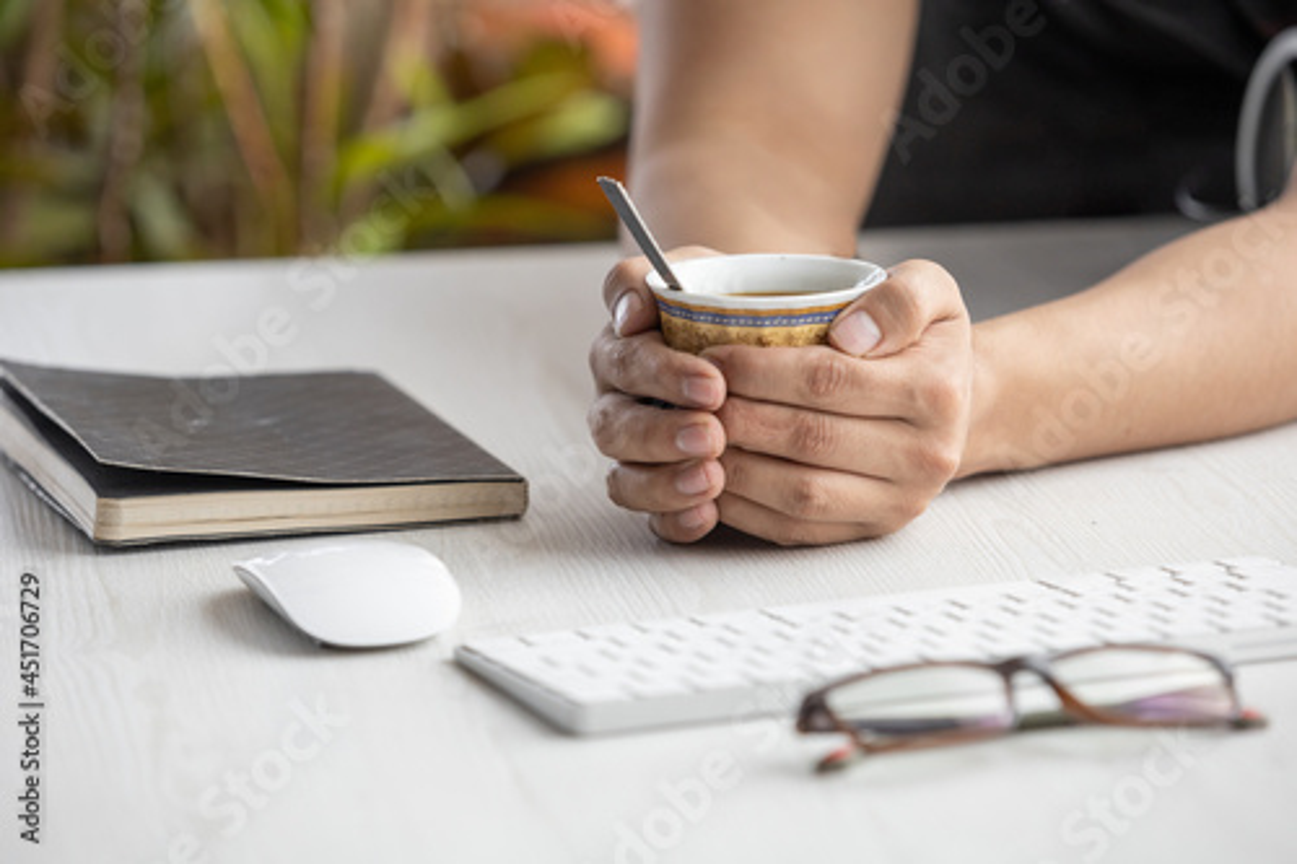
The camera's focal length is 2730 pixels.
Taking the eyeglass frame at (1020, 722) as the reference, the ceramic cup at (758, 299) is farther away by 0.138 m.
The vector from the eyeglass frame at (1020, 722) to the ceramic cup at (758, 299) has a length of 0.209 m.
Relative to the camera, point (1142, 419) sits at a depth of 1.127 m.
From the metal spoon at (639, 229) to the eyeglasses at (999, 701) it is 0.255 m.
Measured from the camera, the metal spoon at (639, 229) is 1.010 m away.
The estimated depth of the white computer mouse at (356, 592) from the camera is 0.931 m.
